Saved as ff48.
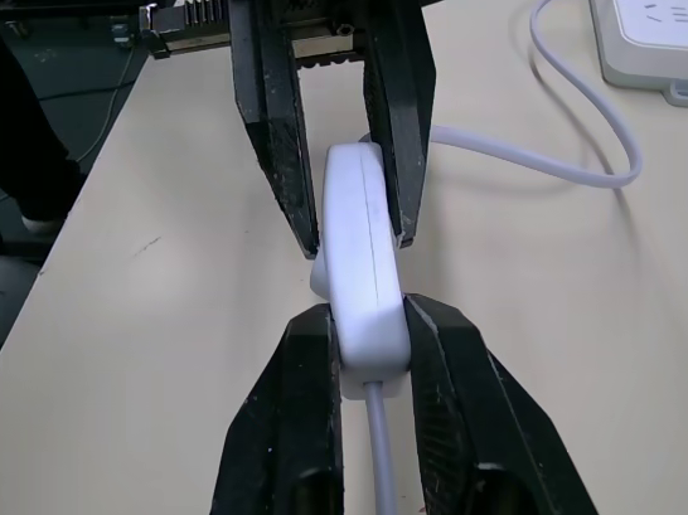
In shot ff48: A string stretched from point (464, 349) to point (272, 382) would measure 29 millimeters.
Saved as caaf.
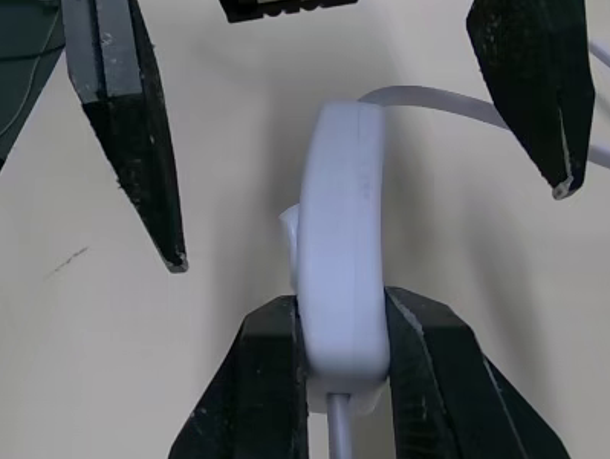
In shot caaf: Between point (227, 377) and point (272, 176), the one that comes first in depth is point (227, 377).
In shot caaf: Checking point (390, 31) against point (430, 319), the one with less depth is point (430, 319).
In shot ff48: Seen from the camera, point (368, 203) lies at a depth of 103 millimeters.
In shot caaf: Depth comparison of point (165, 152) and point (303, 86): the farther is point (303, 86).
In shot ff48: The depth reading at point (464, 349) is 74 millimeters.
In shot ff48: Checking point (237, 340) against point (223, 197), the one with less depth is point (237, 340).
